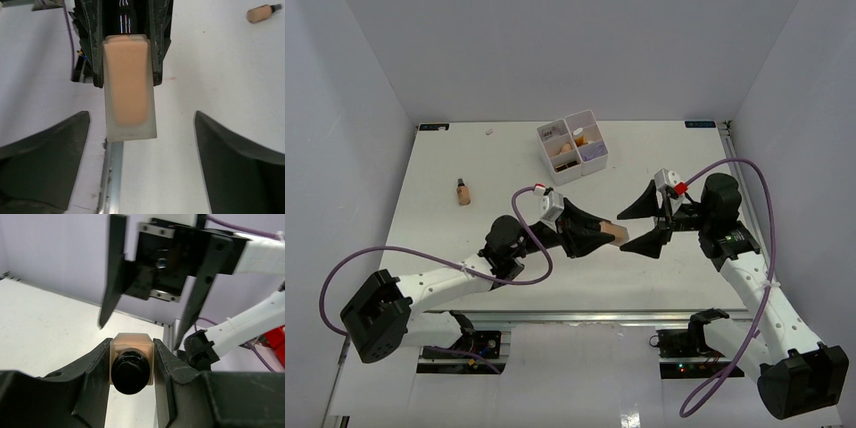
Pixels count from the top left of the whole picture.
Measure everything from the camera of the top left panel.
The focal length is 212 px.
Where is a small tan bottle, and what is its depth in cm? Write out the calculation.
Pixel: (259, 13)
Edges: (247, 18), (281, 6)
Size in the image = √((281 − 247)² + (18 − 6)²) = 36 px
Actual size ≈ 10.2 cm
Depth = focal length × actual size / size in the image = 212 × 10.2 / 36 = 60.1 cm
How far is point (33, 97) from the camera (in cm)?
54.4
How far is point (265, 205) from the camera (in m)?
0.064
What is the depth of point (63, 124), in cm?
11.6
